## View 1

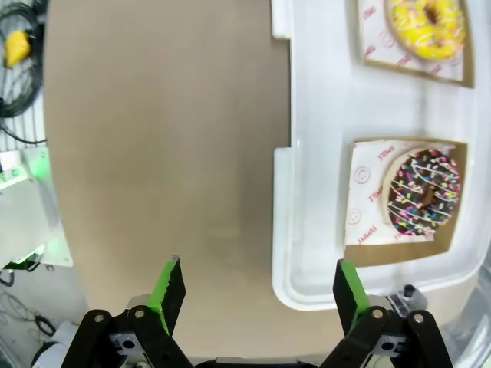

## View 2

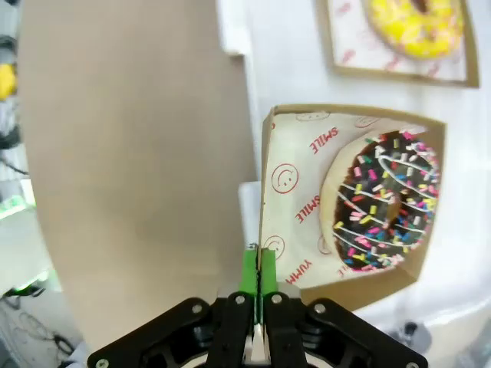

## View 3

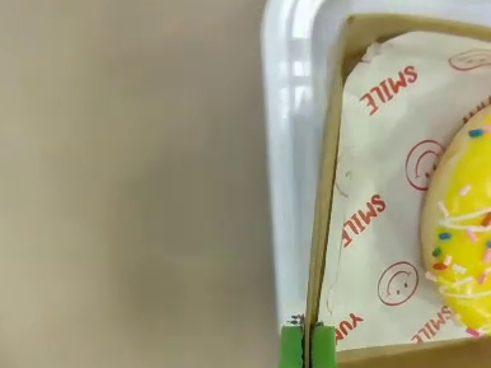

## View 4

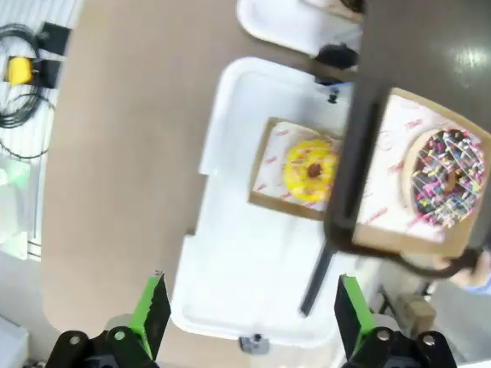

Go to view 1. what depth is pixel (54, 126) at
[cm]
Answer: 25.9
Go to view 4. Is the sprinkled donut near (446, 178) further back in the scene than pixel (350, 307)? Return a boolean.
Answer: true
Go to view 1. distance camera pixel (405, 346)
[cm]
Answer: 8.3
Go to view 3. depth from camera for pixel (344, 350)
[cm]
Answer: 18.3
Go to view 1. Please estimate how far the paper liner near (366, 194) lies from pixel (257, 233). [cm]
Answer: 12.4
